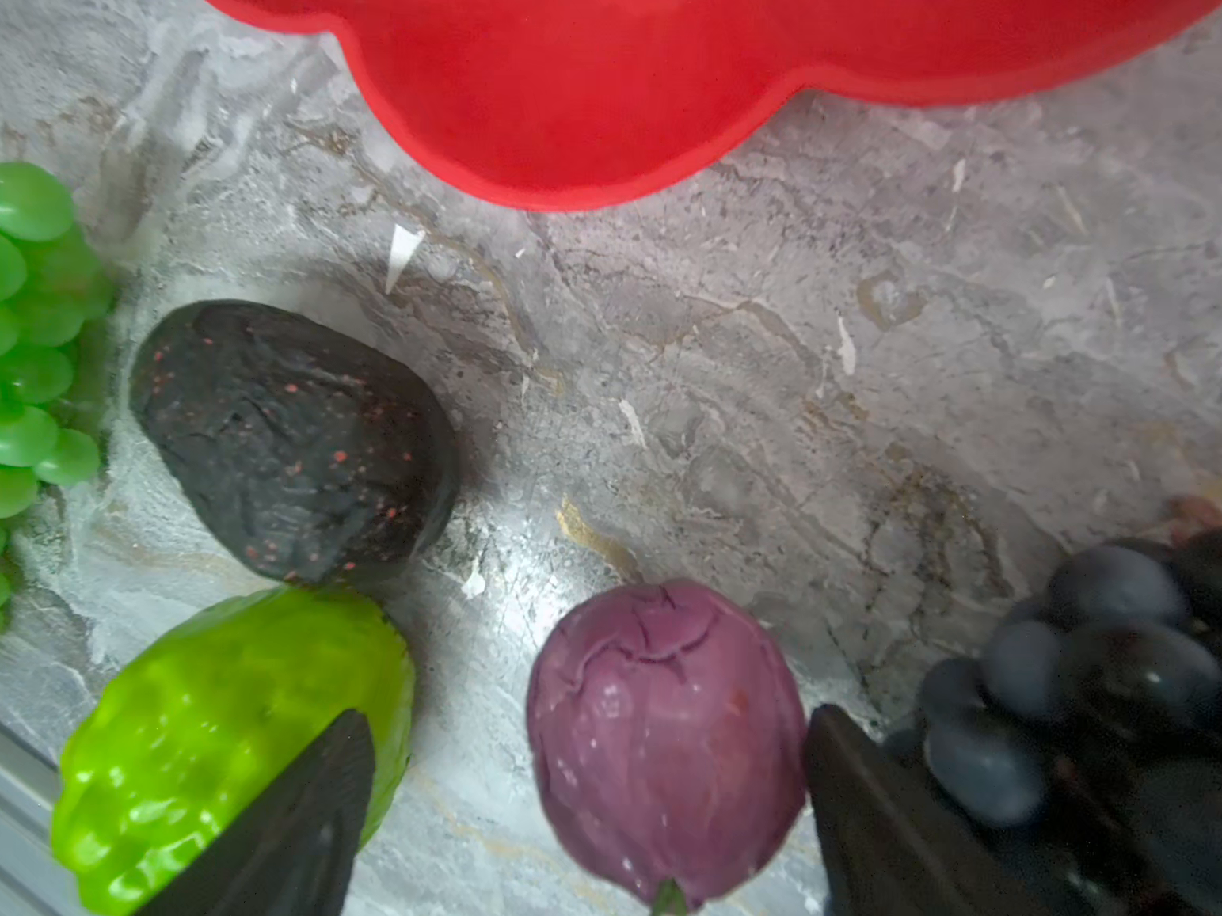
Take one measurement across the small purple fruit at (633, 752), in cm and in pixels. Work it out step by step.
Physical span ~ 4.8 cm
Opposite edges: (535, 771), (806, 721)
Span in the image = sqrt((806 - 535)**2 + (771 - 721)**2) = 276 px
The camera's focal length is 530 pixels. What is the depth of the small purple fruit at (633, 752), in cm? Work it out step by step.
Distance from the camera = focal length * physical span / span in the image = 530 * 4.8 / 276 = 9.2 cm
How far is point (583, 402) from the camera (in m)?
0.149
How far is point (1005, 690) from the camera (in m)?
0.097
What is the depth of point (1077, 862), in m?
0.088
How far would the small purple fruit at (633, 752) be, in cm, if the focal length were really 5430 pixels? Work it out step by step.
Distance from the camera = focal length * physical span / span in the image = 5430 * 4.8 / 276 = 94.4 cm
